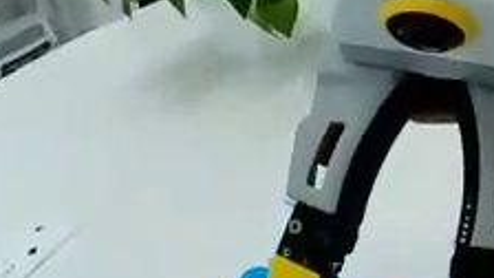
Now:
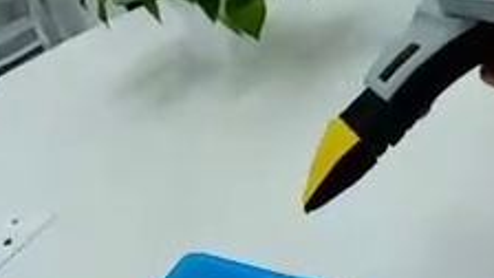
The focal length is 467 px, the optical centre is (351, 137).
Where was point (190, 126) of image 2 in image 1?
[222, 127]
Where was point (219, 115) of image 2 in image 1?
[252, 116]
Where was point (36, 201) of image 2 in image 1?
[60, 206]
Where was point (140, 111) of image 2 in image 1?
[165, 110]
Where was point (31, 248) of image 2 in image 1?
[58, 258]
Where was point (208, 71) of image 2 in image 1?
[235, 69]
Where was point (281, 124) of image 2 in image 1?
hidden
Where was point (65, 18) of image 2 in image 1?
[73, 14]
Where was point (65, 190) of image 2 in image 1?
[91, 195]
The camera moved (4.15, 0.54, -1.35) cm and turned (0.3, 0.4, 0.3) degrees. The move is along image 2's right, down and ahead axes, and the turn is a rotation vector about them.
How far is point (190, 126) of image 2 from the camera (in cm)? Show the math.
Match in image 1: (222, 127)
Lens distortion: too large to triangulate
Depth ≈ 54.7 cm
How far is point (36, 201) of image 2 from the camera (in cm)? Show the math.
Match in image 1: (60, 206)
Lens distortion: too large to triangulate
Depth ≈ 41.9 cm
